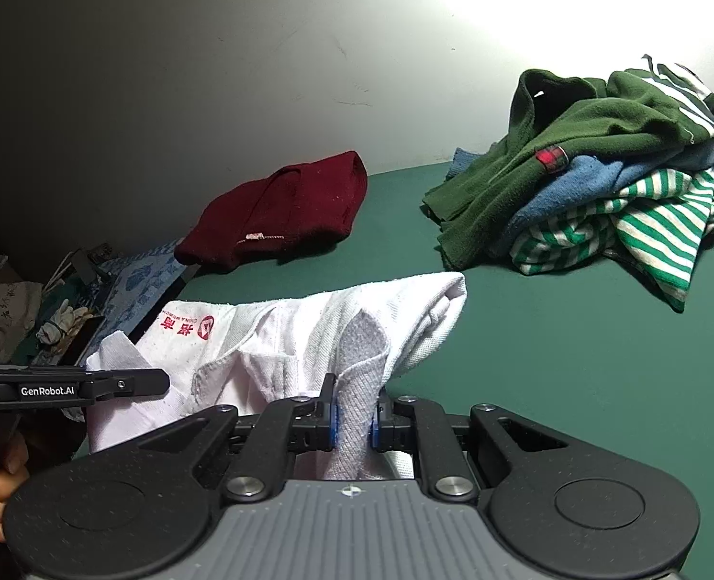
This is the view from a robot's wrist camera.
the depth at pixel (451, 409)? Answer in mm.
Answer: approx. 235 millimetres
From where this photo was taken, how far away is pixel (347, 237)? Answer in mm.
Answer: approx. 462 millimetres
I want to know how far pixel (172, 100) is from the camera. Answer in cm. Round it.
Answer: approx. 57 centimetres
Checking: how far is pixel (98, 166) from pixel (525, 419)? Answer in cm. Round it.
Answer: approx. 103 centimetres
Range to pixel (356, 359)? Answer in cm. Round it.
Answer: approx. 13 centimetres
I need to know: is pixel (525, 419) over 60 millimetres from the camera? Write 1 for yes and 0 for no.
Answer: 1
